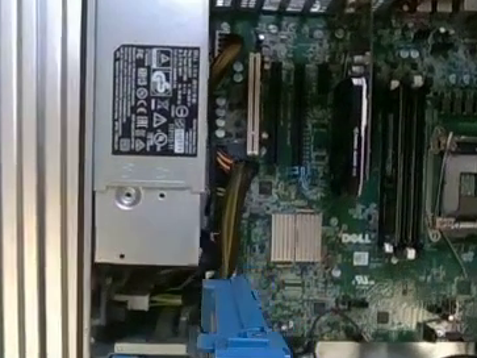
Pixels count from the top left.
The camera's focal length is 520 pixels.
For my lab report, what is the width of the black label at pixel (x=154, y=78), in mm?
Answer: 49 mm
